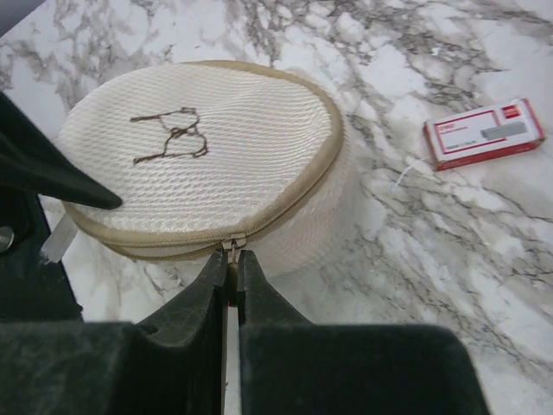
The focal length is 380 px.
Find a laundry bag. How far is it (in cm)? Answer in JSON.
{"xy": [212, 138], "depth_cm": 19.1}
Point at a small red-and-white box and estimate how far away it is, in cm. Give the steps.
Position in the image: (494, 131)
Edges: (478, 109), (490, 159)
Size in pixels = sqrt((490 - 478)^2 + (159 - 109)^2) = 51 px
Real size: about 3.9 cm
Distance = focal length * real size / size in pixels = 380 * 3.9 / 51 = 29.1 cm
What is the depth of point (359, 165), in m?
0.310
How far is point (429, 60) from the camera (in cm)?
32.1
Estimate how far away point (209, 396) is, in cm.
6.9
